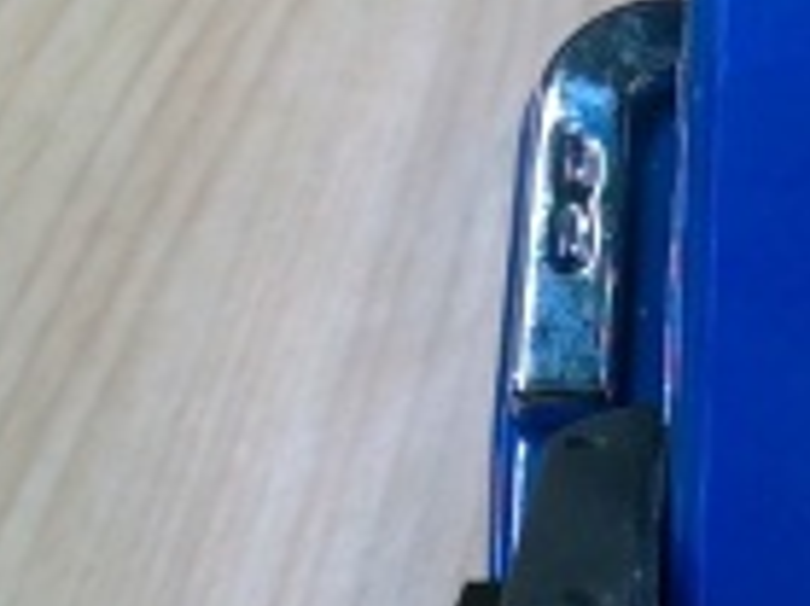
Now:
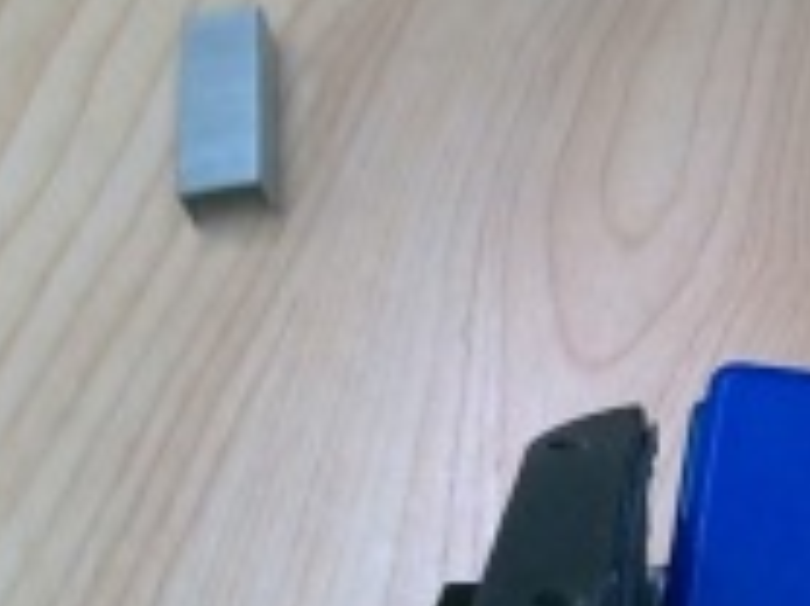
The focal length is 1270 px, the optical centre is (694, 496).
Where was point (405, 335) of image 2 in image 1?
out of view
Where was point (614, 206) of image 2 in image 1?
out of view
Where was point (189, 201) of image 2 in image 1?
out of view
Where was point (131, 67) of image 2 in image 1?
out of view
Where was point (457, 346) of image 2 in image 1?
out of view
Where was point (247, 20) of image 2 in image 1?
out of view
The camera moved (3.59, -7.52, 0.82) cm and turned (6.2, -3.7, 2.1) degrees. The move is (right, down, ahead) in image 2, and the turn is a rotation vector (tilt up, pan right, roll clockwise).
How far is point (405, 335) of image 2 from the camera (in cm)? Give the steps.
Match in image 1: out of view, so can't triangulate
Depth by eye: about 17.6 cm
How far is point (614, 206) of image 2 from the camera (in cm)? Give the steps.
Match in image 1: out of view, so can't triangulate
Depth by eye: about 18.5 cm
